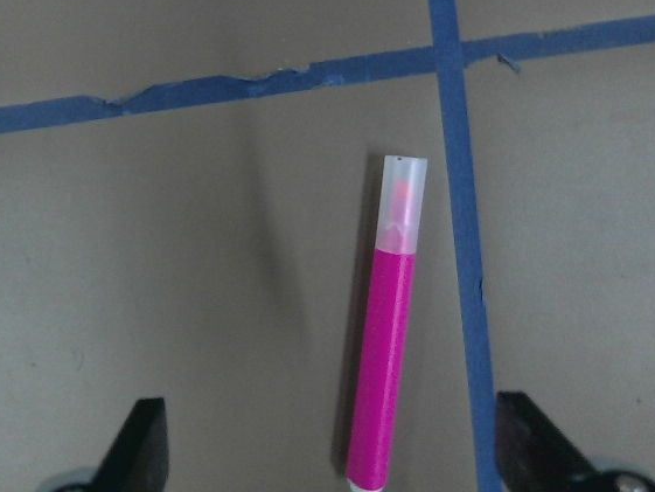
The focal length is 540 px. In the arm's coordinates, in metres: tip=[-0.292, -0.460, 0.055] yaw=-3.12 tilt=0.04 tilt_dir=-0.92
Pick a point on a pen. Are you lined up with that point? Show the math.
Pen: at (403, 185)
Spot straight below the gripper: (321, 348)
Gap right in the image ~ 0.030 m
Gap up in the image ~ 0.065 m
Image right, in the arm's axes = (cos(yaw), sin(yaw)) = (cos(-3.12), sin(-3.12)) = (-1.000, -0.022)
Image up, in the arm's axes = (-sin(yaw), cos(yaw)) = (0.022, -1.000)
Move = gap right * image right + gap up * image up = 0.030 * (-1.000, -0.022) + 0.065 * (0.022, -1.000) = (-0.029, -0.066) m
Target = tip + move = (-0.292, -0.460) + (-0.029, -0.066) = (-0.321, -0.526) m
Length of the move = sqrt((-0.029)**2 + (-0.066)**2) = 0.072 m
Lined up (within 0.02 m)? 0.072 >= 0.02, so no
